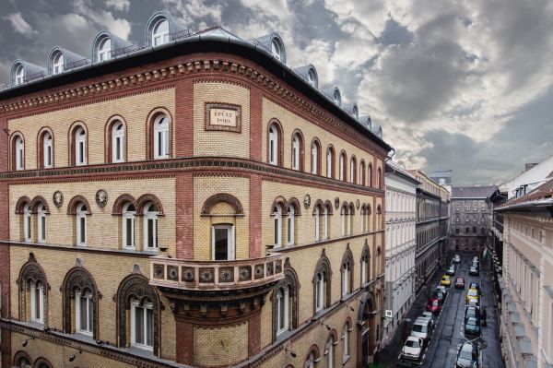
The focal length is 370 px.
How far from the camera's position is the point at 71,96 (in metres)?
16.8

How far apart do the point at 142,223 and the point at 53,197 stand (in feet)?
19.5

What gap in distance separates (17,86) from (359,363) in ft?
88.5

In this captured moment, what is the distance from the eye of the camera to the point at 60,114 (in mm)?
17281

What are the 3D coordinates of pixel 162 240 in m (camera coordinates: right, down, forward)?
(-4.34, 2.15, 14.19)

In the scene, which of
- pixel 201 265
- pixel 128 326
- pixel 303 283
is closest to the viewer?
pixel 201 265

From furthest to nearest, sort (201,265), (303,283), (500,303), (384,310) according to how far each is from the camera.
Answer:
(500,303)
(384,310)
(303,283)
(201,265)

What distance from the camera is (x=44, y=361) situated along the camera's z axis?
18.1 m

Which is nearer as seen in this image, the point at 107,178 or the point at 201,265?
the point at 201,265

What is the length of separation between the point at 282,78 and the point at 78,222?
11399 mm

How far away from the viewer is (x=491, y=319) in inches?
1657

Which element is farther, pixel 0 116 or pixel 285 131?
pixel 0 116

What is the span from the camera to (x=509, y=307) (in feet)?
80.7

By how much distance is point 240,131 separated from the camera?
44.7ft

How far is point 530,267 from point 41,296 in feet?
78.2

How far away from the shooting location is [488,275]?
6825 cm

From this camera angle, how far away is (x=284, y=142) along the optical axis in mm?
16672

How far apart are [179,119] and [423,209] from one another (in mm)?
50372

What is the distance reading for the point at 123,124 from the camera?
15367 millimetres

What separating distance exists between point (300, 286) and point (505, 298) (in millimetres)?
21016

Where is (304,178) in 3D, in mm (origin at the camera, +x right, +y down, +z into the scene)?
(1414, -278, 18703)

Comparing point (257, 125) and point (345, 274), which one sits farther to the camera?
point (345, 274)

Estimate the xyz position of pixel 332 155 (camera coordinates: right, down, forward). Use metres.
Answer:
(3.34, -1.71, 22.23)
